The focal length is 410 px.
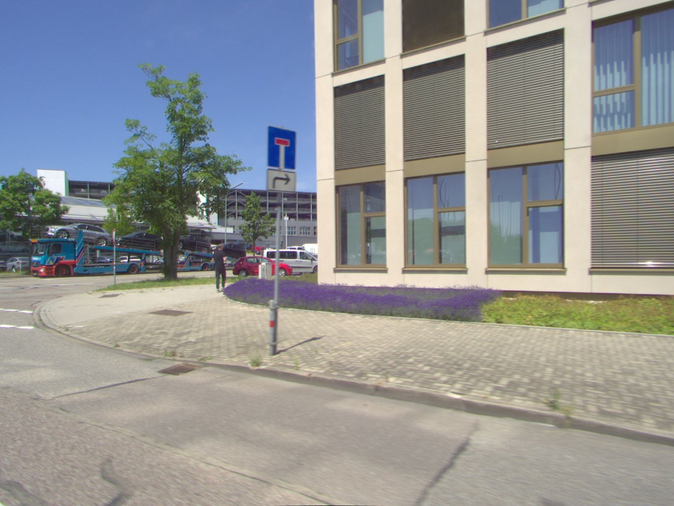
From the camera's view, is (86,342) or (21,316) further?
(21,316)

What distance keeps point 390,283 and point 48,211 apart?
29.7m

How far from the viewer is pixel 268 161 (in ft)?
19.1

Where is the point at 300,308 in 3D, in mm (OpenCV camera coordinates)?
(-1028, 1453, 11353)

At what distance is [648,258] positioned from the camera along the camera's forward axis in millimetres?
11063

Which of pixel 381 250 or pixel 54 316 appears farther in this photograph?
pixel 381 250

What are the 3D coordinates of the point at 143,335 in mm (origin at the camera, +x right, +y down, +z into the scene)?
(-4133, 1705, 8701)

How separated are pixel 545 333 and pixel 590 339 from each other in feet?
2.48

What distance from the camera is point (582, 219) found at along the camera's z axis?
1164cm

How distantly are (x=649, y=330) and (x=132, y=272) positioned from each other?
36215 millimetres

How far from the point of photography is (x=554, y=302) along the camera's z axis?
10.4 meters

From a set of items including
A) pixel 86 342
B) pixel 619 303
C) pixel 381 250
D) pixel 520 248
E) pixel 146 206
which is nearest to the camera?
pixel 86 342

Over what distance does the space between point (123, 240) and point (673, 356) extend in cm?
3672

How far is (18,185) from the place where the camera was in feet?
103

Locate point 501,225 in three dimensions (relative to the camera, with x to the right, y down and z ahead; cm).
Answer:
(514, -81, 1309)

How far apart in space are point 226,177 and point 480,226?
53.7 feet

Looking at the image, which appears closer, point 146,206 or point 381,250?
point 381,250

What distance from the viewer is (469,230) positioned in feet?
43.0

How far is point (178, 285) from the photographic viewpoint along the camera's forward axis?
2080cm

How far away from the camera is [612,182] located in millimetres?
11418

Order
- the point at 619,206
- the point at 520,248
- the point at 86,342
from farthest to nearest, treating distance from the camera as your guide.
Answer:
1. the point at 520,248
2. the point at 619,206
3. the point at 86,342

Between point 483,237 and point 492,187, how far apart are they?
5.38 feet

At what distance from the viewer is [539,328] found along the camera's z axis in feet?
27.3
